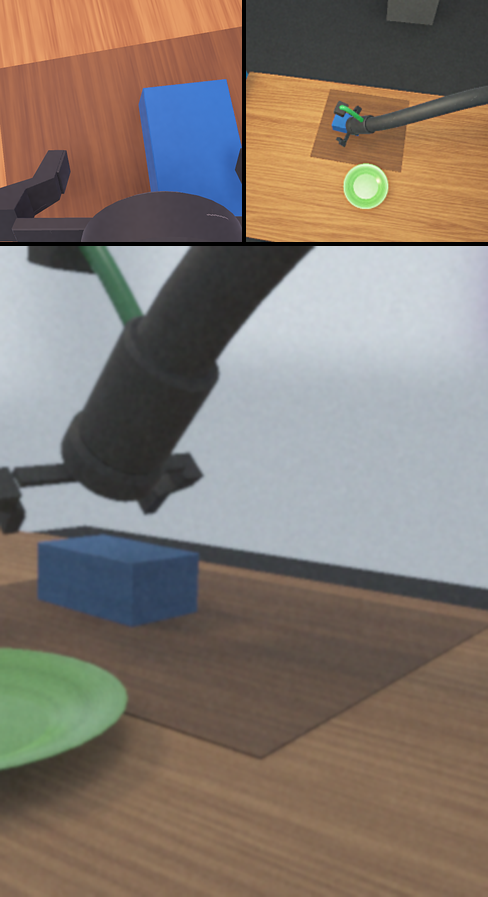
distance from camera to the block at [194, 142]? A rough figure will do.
Maybe 178mm.

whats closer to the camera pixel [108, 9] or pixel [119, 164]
Pixel [119, 164] is nearer.

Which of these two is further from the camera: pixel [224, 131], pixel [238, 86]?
Pixel [238, 86] is further away.

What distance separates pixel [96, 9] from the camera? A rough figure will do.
252mm or so.

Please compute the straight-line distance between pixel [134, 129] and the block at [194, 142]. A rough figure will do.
I get 61mm.

